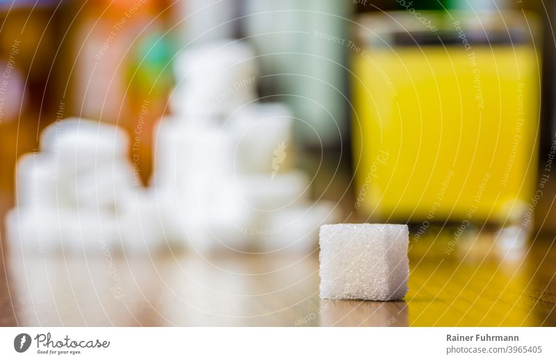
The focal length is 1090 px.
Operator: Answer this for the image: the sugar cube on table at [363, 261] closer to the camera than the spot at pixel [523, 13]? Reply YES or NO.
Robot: YES
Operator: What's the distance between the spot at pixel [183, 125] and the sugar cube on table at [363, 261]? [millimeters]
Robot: The distance from the spot at pixel [183, 125] to the sugar cube on table at [363, 261] is 119 mm.
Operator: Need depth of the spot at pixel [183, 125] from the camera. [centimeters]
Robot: In camera coordinates, the spot at pixel [183, 125] has a depth of 36.1 cm.
